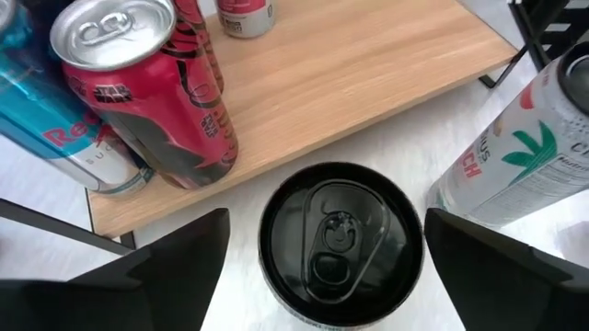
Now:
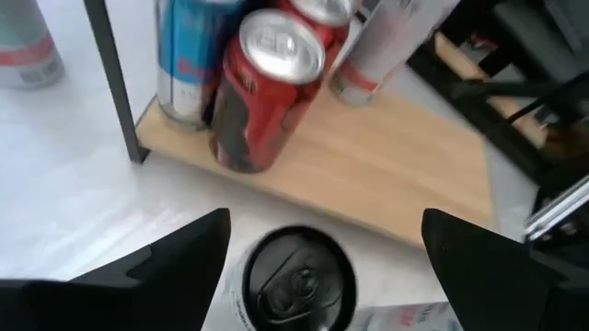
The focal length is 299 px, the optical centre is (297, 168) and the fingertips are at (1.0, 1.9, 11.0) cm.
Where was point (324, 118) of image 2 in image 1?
[249, 67]
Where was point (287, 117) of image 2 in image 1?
[193, 91]
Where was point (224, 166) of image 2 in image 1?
[198, 189]
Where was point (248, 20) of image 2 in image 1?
[52, 34]
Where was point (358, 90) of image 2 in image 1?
[254, 15]
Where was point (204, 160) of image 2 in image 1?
[178, 199]
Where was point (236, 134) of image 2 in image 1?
[174, 152]
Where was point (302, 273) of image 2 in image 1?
[330, 225]
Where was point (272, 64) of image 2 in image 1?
[122, 51]
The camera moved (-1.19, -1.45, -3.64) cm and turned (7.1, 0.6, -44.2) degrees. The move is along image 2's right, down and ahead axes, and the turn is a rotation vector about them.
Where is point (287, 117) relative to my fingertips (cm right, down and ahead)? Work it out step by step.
Match in image 1: (193, 91)
Lens distortion: small
With the camera's turn undone = (193, 91) rotated by (-7.1, -0.6, 44.2) degrees = (261, 76)
Parallax in y = 76 - 117 = -41 px
Pixels from centre = 76 - 168 = -92 px
Depth = (focal length * move down - pixels from centre * move ahead) / parallax = (299 * (-1.45) - (-92) * (-3.64)) / (-41) = (-433.55 - 334.88) / (-41) = -768.43 / (-41) = 18.7 cm
Right of the camera = (x - centre x) * depth / focal length = (287 - 297) * 18.7 / 299 = -0.6 cm
Down from the camera = (y - centre y) * depth / focal length = (117 - 168) * 18.7 / 299 = -3.2 cm
Offset = (right, down, depth) - fingertips = (-0.6, -3.2, 18.7) - (1.0, 1.9, 11.0) = (-1.6, -5.1, 7.7) cm
If I closed now, would that point be between the fingertips? no
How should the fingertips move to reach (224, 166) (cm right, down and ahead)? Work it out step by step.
Match in image 1: (198, 189)
Lens distortion: small
With the camera's turn undone = (198, 189) rotated by (-7.1, -0.6, 44.2) degrees = (195, 146)
Parallax in x = 195 - 224 = -29 px
Pixels from centre = 195 - 297 = -102 px
Depth = (focal length * move right - pixels from centre * move ahead) / parallax = (299 * (-1.19) - (-102) * (-3.64)) / (-29) = (-355.81 - 371.28) / (-29) = -727.09 / (-29) = 25.1 cm
Right of the camera = (x - centre x) * depth / focal length = (224 - 297) * 25.1 / 299 = -6.1 cm
Down from the camera = (y - centre y) * depth / focal length = (166 - 168) * 25.1 / 299 = -0.2 cm
Offset = (right, down, depth) - fingertips = (-6.1, -0.2, 25.1) - (1.0, 1.9, 11.0) = (-7.1, -2.1, 14.1) cm
If I closed now, would that point be between the fingertips? no
